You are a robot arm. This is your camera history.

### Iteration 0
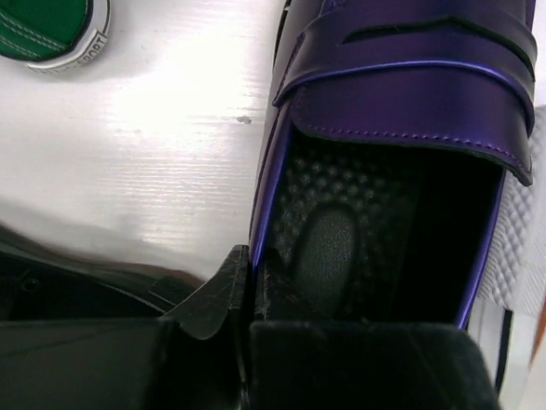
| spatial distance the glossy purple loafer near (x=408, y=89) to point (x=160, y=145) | 147 millimeters |
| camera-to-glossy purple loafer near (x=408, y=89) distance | 107 millimeters |

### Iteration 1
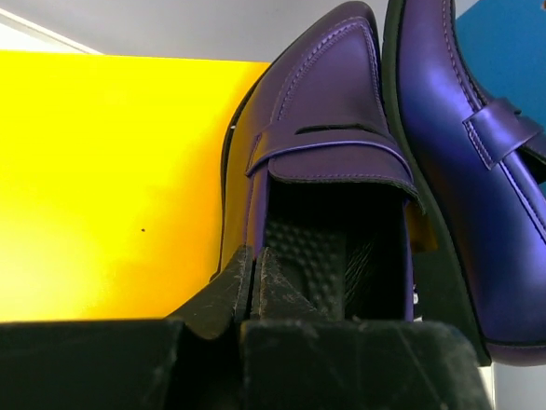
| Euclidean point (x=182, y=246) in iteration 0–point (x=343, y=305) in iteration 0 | 104 millimeters |
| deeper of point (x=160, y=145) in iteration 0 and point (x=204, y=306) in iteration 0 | point (x=160, y=145) in iteration 0 |
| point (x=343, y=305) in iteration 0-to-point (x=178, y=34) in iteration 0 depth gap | 31 millimeters |
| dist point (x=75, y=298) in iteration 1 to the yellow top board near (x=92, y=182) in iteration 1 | 64 millimeters |
